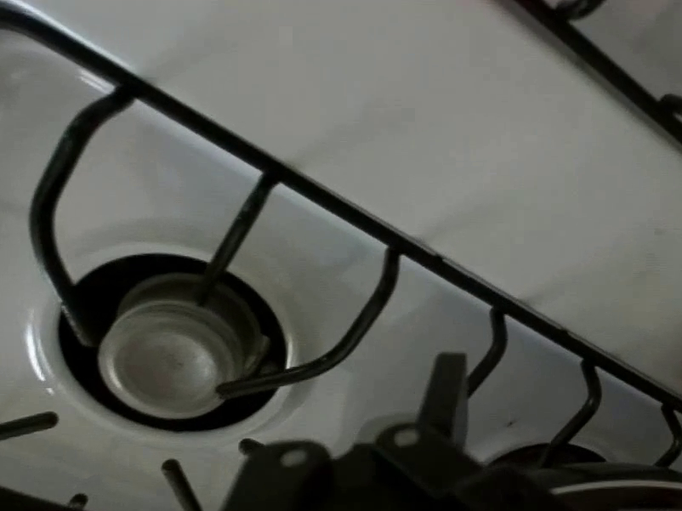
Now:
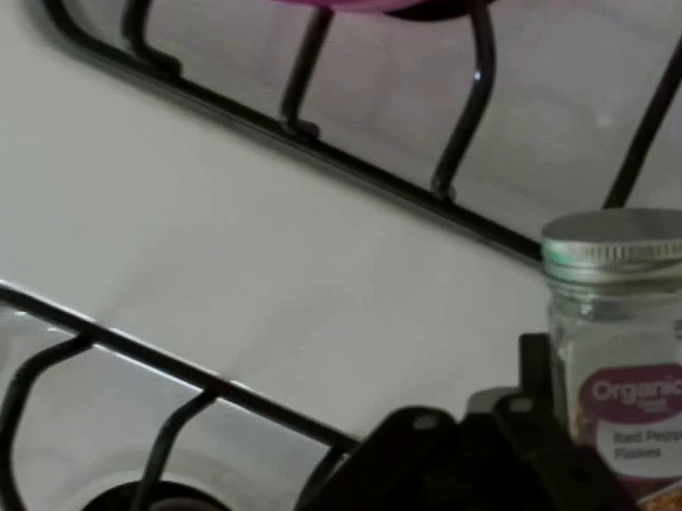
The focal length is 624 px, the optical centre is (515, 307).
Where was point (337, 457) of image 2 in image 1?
[395, 258]
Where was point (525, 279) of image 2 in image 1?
[616, 121]
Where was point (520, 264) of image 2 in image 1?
[615, 106]
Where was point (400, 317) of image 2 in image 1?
[489, 136]
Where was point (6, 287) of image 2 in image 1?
[26, 10]
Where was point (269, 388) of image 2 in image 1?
[337, 184]
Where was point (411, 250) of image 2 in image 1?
[515, 69]
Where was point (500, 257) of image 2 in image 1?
[599, 94]
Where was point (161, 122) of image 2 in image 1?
out of view
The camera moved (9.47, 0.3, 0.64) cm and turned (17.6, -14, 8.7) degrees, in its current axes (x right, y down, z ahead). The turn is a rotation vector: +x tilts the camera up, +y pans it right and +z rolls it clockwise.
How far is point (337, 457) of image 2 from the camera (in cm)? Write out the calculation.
Match in image 1: (395, 258)
Lens distortion: small
With the camera's turn undone = (395, 258) rotated by (-17.6, 14, -8.7) degrees = (557, 459)
Disparity in x = 557 − 337 = 220 px
Pixels from centre = 557 − 515 = 42 px
Depth = (focal length × move right − pixels from centre × move ahead) / disparity = (624 × 9.47 − 42 × 0.64) / 220 = (5909.28 − 26.88) / 220 = 5882.4 / 220 = 26.7 cm
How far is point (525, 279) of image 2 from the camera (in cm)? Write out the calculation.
Match in image 1: (616, 121)
Lens distortion: small
With the camera's turn undone = (616, 121) rotated by (-17.6, 14, -8.7) degrees = (758, 287)
Disparity in x = 758 − 525 = 233 px
Pixels from centre = 758 − 515 = 243 px
Depth = (focal length × move right − pixels from centre × move ahead) / disparity = (624 × 9.47 − 243 × 0.64) / 233 = (5909.28 − 155.52) / 233 = 5753.76 / 233 = 24.7 cm
